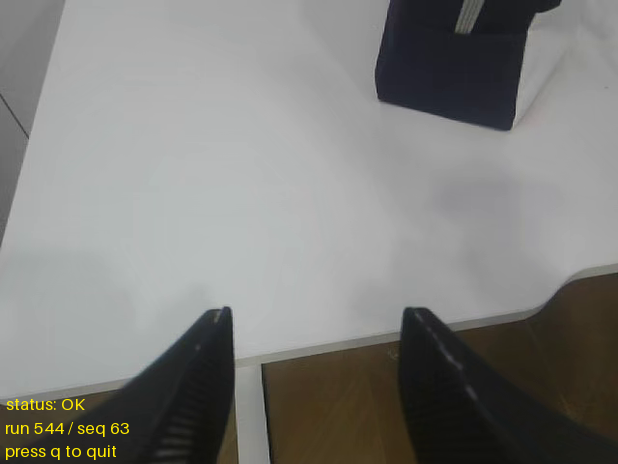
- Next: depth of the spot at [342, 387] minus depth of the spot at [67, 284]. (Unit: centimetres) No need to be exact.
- Approx. 67 centimetres
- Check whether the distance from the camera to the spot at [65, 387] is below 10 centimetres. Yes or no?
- No
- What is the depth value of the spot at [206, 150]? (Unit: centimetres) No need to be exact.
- Approx. 45 centimetres
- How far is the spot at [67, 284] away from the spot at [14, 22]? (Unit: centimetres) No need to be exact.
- Approx. 53 centimetres
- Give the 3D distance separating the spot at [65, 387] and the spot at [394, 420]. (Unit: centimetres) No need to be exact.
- Approx. 83 centimetres
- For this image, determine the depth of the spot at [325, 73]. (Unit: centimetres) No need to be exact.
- Approx. 52 centimetres
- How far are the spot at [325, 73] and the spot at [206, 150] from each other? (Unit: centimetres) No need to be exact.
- Approx. 16 centimetres
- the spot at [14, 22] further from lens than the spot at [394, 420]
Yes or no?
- No
